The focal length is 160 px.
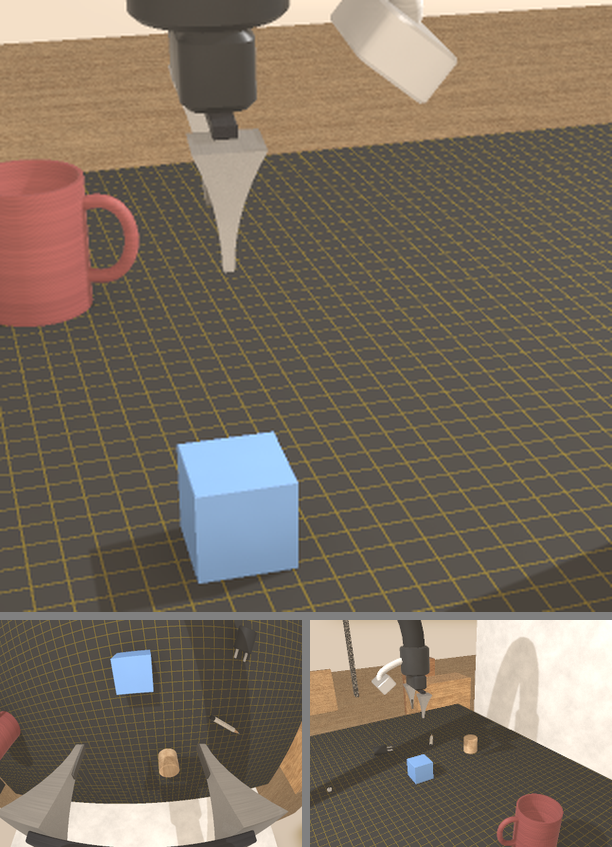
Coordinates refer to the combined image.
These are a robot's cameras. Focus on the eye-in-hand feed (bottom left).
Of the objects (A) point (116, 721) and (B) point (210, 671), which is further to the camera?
(A) point (116, 721)

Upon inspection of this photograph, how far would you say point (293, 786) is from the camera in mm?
1136

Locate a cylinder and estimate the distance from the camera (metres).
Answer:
(168, 763), 0.301 metres

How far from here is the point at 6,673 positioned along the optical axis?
0.210 metres

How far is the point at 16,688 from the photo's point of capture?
9.14 inches

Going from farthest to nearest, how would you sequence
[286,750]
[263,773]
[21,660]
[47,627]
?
[263,773] > [286,750] > [21,660] > [47,627]

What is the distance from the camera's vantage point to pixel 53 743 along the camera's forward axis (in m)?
0.322

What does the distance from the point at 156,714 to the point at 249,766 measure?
12.34 inches

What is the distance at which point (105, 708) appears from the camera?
0.274 m

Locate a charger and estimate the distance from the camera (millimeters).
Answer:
(244, 641), 181 millimeters

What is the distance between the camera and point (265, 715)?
28.8cm

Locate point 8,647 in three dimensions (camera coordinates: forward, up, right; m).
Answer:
(0.180, 0.161, -0.259)

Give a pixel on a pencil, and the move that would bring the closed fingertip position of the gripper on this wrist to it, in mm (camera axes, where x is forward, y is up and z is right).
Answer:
(223, 724), offset (193, 26, 146)

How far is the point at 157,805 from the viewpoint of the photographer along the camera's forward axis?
1.875 feet

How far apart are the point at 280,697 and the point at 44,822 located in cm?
40.0

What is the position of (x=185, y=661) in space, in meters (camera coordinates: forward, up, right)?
(0.227, 0.111, 0.054)

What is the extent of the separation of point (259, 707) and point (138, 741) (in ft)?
0.864

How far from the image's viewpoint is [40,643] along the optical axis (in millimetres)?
190

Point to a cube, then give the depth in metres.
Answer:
[133,672], 0.189 metres

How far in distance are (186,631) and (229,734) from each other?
225 millimetres

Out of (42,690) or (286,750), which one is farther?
(286,750)
